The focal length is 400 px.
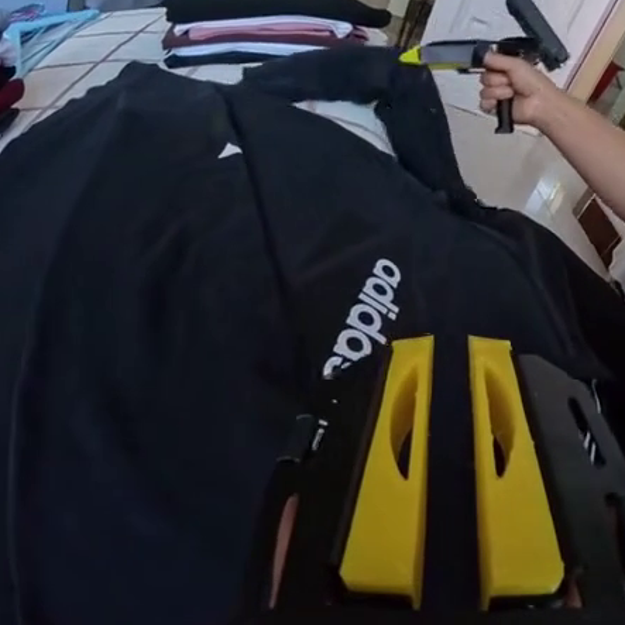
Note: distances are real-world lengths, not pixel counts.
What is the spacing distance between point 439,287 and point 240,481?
0.234 m

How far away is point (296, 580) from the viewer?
0.200 ft

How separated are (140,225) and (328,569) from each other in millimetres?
311

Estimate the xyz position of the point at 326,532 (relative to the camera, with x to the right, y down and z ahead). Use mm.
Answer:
(1, 41, 68)

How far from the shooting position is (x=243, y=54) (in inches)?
23.40

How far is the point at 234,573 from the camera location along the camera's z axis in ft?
0.583

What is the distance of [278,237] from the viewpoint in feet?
1.051

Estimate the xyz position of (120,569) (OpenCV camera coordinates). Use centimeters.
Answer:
(-10.8, 12.4, 17.1)

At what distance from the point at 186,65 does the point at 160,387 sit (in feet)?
1.899

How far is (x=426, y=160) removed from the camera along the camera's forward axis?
1.567 ft

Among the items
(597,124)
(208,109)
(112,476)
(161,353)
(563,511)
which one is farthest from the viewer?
(208,109)

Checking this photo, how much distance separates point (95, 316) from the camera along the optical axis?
0.847 ft

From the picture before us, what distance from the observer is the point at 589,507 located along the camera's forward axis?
0.056 metres

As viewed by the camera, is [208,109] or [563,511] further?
[208,109]

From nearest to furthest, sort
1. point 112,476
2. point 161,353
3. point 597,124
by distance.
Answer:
point 112,476
point 161,353
point 597,124

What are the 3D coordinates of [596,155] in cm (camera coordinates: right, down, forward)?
(30.2, -18.8, 34.7)

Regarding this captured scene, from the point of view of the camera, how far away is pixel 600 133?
34.1 cm

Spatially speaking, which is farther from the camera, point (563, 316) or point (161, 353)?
point (563, 316)

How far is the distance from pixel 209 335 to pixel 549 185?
215.4cm

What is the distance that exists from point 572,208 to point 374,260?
6.210ft

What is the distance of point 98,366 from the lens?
0.777ft

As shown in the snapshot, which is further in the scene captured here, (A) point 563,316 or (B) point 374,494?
(A) point 563,316

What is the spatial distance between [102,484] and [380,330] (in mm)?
208
